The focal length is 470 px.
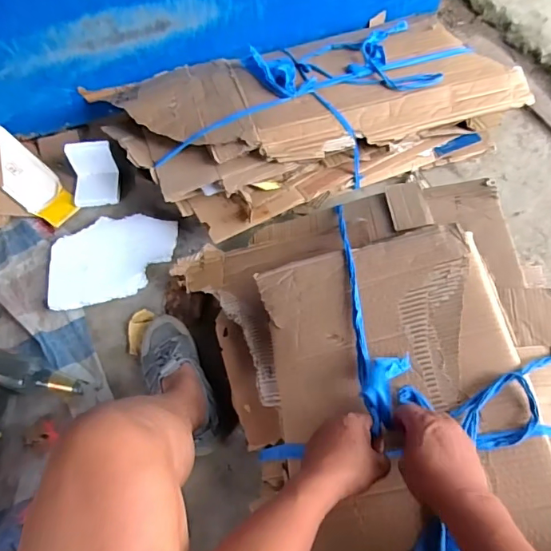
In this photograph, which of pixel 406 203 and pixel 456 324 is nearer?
pixel 456 324

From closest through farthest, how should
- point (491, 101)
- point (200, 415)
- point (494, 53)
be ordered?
1. point (200, 415)
2. point (491, 101)
3. point (494, 53)

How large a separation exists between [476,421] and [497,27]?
3.959 feet

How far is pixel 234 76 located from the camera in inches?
41.57

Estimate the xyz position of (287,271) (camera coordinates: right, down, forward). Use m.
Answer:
(0.020, -0.006, 0.795)

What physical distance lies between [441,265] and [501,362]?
6.33 inches

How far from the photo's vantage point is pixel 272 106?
96.5cm

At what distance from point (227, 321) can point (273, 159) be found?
32.6cm

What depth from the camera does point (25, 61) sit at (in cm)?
106.8

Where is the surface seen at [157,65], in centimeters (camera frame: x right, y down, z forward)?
(-29.5, -52.5, 118.1)

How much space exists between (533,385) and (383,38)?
0.828 metres

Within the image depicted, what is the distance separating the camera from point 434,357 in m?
0.661

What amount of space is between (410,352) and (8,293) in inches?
33.28

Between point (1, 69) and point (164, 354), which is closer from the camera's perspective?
point (164, 354)

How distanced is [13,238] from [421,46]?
1.032 meters

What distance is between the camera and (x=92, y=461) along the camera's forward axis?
0.334 meters

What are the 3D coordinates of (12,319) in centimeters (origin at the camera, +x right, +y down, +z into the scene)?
(-55.3, 9.1, 99.0)

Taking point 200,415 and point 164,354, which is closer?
point 200,415

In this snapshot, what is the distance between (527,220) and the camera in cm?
103.2

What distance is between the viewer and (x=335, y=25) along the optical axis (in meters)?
1.258

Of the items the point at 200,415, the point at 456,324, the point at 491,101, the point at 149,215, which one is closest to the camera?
the point at 456,324

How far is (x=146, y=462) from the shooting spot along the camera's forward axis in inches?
13.88

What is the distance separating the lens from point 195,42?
1.172m
